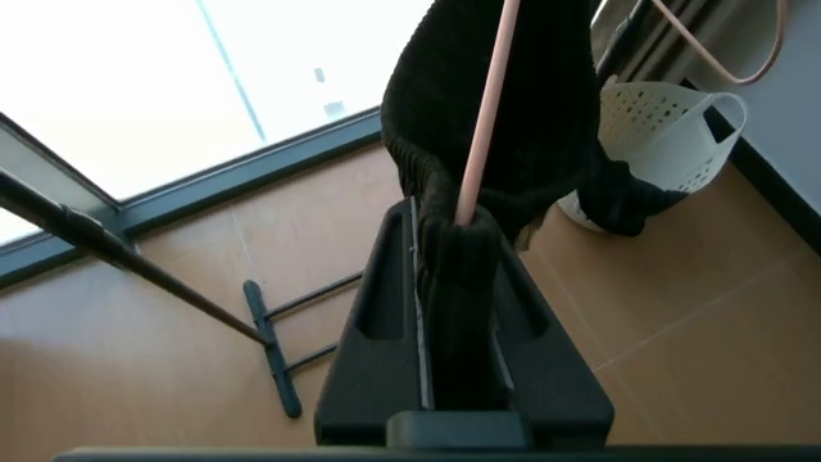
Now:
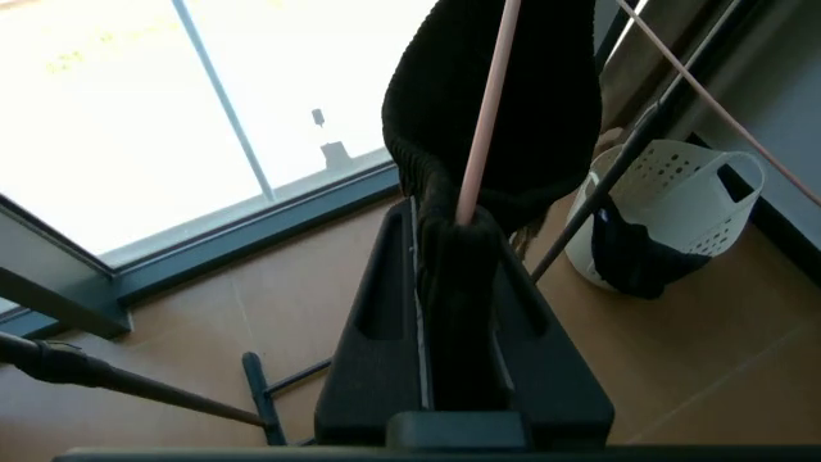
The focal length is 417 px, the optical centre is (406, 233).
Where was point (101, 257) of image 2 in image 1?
[108, 192]
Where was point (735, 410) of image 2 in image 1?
[703, 340]
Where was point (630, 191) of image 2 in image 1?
[620, 135]
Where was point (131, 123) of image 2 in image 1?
[132, 52]
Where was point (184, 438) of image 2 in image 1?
[191, 355]
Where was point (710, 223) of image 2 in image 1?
[693, 165]
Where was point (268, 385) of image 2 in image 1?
[268, 310]
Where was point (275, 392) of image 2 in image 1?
[274, 315]
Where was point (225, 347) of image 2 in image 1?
[226, 275]
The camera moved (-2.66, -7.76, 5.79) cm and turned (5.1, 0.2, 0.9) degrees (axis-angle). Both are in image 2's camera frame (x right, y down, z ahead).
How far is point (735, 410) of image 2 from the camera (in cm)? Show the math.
Match in image 1: (703, 340)
Lens distortion: small
Corrected for the turn = (703, 340) rotated by (-5.1, -0.2, -0.9) degrees = (711, 375)
Shift in y = 375 − 410 = -35 px
Pixels from centre = 375 − 233 = 142 px
Depth = (focal length × move down − pixels from centre × move ahead) ÷ shift = (417 × (-7.76) − 142 × 5.79) ÷ (-35) = (-3235.92 − 822.18) ÷ (-35) = -4058.1 ÷ (-35) = 115.9 cm
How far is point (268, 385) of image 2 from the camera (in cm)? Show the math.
Match in image 1: (268, 310)
Lens distortion: small
Corrected for the turn = (268, 310) rotated by (-5.1, -0.2, -0.9) degrees = (265, 351)
Shift in y = 351 − 385 = -34 px
Pixels from centre = 351 − 233 = 118 px
Depth = (focal length × move down − pixels from centre × move ahead) ÷ shift = (417 × (-7.76) − 118 × 5.79) ÷ (-34) = (-3235.92 − 683.22) ÷ (-34) = -3919.14 ÷ (-34) = 115.3 cm
